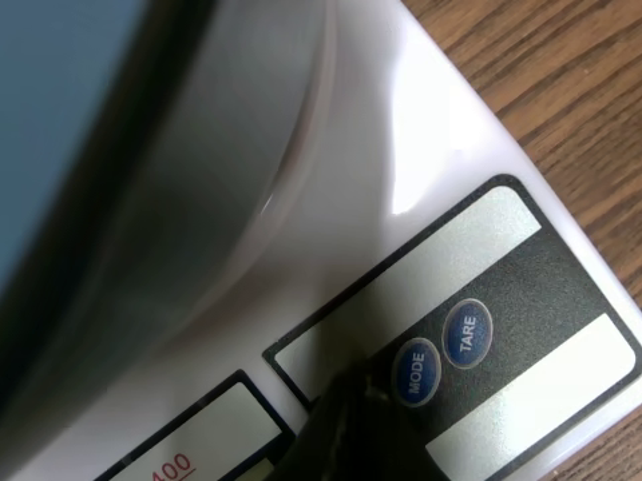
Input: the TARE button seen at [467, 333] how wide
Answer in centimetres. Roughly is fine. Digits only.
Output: 1
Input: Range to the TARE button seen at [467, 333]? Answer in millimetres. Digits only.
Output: 97
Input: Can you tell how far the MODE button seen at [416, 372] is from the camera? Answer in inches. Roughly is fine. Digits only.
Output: 4
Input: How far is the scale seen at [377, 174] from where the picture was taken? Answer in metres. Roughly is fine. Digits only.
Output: 0.10
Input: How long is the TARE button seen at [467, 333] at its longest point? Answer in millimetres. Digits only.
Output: 15
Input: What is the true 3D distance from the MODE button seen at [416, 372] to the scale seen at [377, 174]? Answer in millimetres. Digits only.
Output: 45
